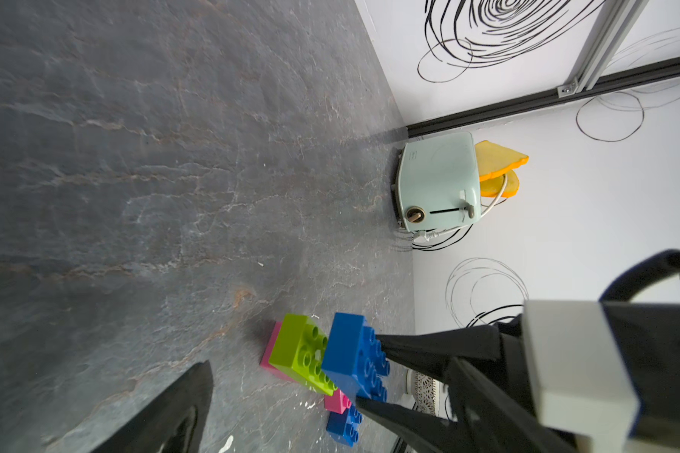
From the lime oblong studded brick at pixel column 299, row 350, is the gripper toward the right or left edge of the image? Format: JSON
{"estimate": "right"}
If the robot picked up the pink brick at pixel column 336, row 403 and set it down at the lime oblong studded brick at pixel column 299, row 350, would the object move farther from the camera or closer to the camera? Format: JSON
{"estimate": "closer"}
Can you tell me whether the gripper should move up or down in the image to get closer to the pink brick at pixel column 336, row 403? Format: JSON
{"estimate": "down"}
